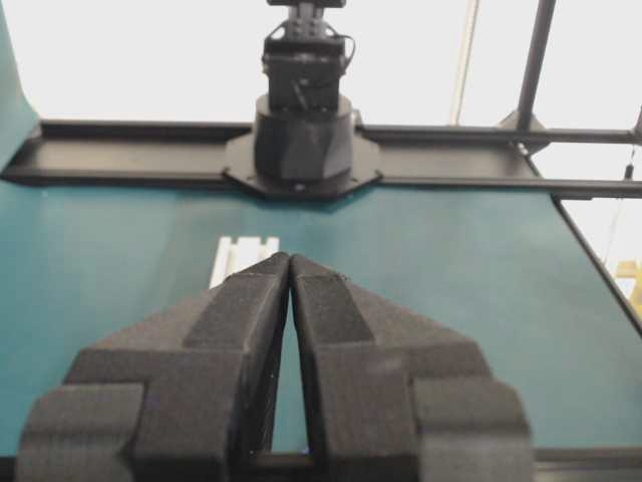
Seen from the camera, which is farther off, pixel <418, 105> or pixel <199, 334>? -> pixel <418, 105>
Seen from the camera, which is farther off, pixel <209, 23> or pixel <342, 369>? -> pixel <209, 23>
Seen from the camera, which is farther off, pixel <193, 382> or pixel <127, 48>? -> pixel <127, 48>
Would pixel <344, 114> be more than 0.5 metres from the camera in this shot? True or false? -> true
